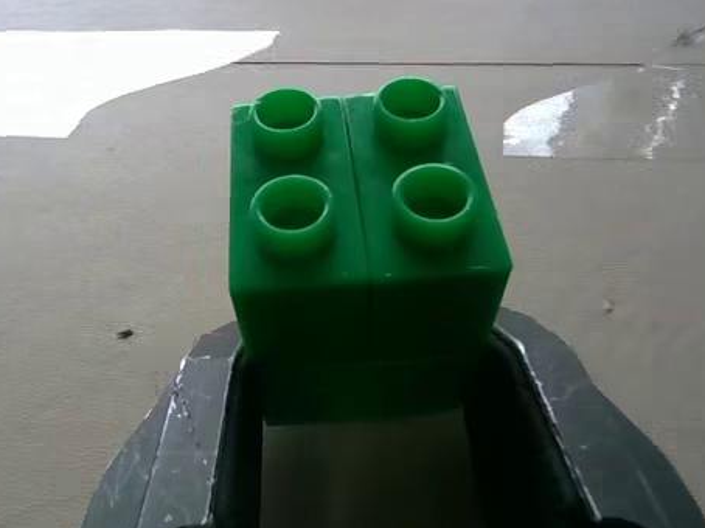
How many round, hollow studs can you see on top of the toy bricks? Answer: There are four round studs.
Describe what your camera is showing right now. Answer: Green toy bricks with round studs on top sit between dark gripper jaws, above a greyish-beige surface.
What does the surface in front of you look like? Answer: It is a flat, greyish-beige surface with a few bright patches and small dark marks.
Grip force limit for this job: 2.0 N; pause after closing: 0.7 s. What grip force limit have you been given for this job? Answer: The grip force limit is 2.0 N.
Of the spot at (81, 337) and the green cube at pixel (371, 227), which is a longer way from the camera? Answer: The spot at (81, 337).
